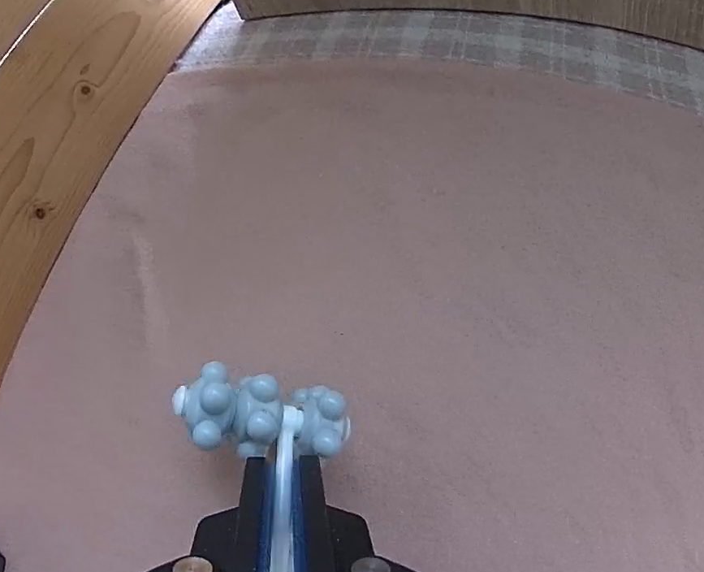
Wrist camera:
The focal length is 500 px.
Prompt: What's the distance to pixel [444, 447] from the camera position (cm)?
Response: 14.8 cm

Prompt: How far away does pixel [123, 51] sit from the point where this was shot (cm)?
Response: 26.5 cm

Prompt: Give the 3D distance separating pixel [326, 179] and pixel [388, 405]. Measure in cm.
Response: 9.8 cm

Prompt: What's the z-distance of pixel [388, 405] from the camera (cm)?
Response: 15.9 cm

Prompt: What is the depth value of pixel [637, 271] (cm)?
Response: 15.2 cm

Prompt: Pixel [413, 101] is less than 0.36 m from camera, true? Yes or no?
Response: yes

